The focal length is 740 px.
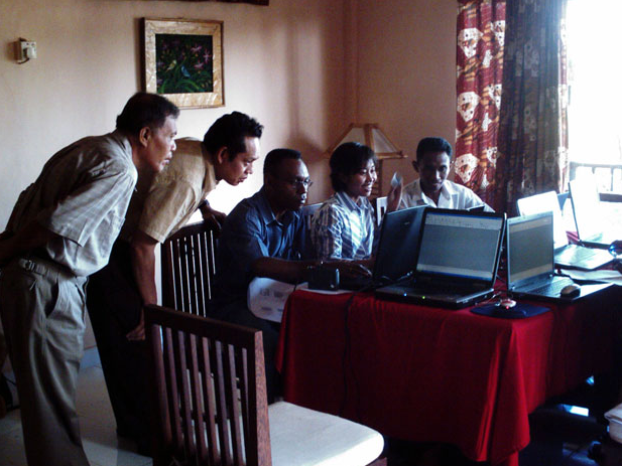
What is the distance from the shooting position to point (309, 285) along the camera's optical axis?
2524 mm

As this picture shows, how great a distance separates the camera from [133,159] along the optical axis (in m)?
2.39

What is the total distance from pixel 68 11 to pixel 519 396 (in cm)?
275

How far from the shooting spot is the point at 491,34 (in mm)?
4290

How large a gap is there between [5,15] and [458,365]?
2547 millimetres

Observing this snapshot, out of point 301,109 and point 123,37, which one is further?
point 301,109

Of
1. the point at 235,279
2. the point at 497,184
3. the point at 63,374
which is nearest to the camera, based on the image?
the point at 63,374

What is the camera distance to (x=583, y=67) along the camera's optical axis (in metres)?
4.25

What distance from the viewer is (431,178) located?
3391mm

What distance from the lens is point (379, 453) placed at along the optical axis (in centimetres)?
192

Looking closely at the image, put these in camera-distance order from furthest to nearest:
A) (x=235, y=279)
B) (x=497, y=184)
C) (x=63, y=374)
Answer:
1. (x=497, y=184)
2. (x=235, y=279)
3. (x=63, y=374)

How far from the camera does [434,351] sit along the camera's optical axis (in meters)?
2.22

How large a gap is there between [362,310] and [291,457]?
68cm

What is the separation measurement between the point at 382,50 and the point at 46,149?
7.71 feet

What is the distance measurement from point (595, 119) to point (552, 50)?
21.4 inches

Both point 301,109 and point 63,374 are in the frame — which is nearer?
point 63,374

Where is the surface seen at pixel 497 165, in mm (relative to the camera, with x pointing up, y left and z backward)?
(393, -1084, -4321)

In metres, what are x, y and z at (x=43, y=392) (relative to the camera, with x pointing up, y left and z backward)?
(-0.49, 0.82, -2.26)

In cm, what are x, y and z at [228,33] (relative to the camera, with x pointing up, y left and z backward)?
(115, 48, -426)

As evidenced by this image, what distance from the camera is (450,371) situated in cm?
220

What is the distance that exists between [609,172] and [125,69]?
2.77 meters

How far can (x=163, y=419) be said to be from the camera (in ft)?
6.20

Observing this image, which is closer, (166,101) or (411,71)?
(166,101)
